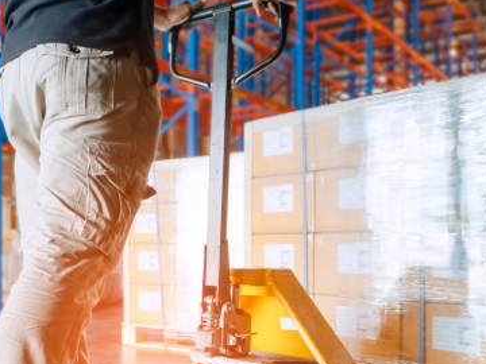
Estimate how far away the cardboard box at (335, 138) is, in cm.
274.6
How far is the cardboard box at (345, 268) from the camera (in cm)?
274.4
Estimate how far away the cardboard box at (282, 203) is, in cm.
297.9
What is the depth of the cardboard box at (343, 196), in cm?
274.0
